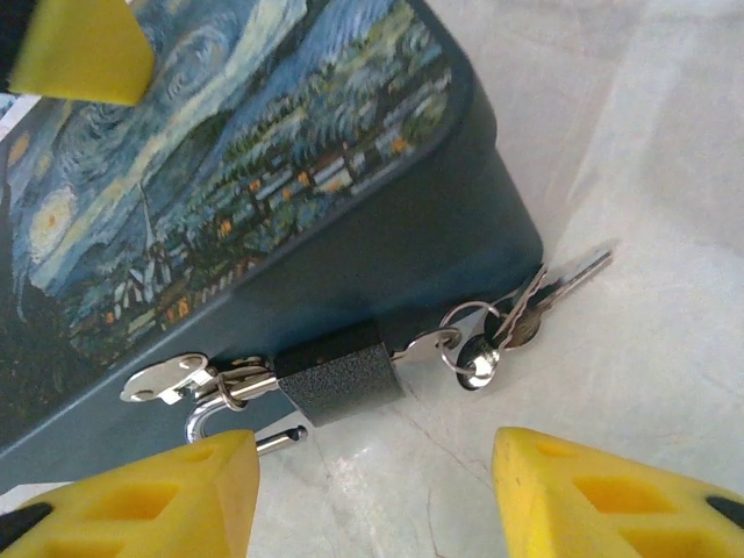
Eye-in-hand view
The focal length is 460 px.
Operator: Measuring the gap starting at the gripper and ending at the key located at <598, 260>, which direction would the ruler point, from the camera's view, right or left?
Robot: Right
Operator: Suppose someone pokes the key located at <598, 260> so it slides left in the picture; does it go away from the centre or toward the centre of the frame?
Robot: Toward the centre
